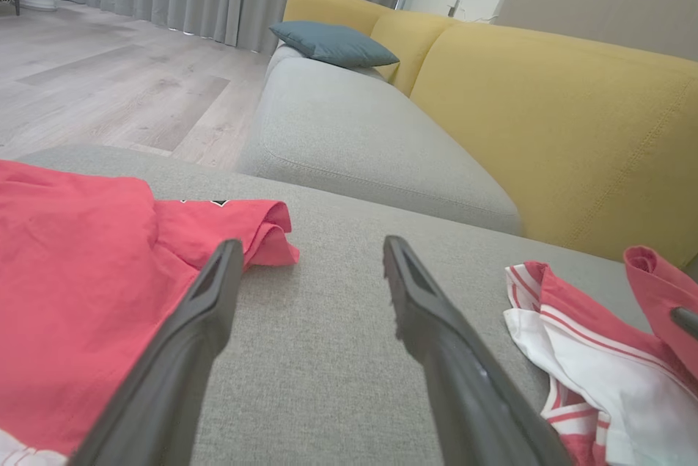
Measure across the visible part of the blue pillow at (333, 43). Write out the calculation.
Physical span ≈ 64.6 cm
Endpoints: (271, 27), (398, 61)
Span in pixels = √((398 - 271)² + (61 - 27)²) = 131 px
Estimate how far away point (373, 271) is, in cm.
31.8
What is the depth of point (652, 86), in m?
0.570
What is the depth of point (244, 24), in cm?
339.2
